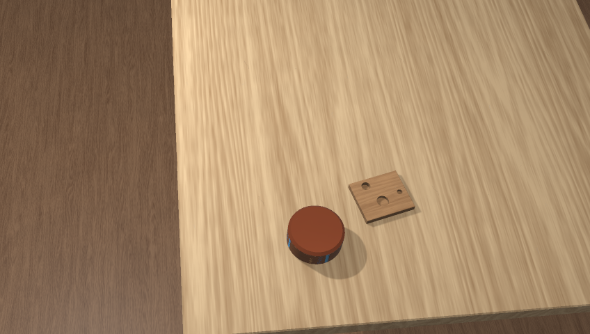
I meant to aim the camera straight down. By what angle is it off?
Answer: 34 degrees
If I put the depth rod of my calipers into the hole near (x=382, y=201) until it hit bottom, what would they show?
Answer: 0.6 cm
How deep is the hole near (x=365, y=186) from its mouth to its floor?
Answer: 0.8 cm
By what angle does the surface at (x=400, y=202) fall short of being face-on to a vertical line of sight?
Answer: 0 degrees
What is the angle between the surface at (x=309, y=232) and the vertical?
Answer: 90 degrees
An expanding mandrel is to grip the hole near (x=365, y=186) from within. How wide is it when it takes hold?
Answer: 1.4 cm
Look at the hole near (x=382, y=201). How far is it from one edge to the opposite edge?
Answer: 1.9 cm
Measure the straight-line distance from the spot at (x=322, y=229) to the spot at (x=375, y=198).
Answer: 11.8 cm
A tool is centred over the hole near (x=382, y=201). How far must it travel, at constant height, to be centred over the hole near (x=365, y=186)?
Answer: 3.7 cm
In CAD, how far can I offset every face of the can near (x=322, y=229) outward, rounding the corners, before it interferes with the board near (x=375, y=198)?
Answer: 4.5 cm
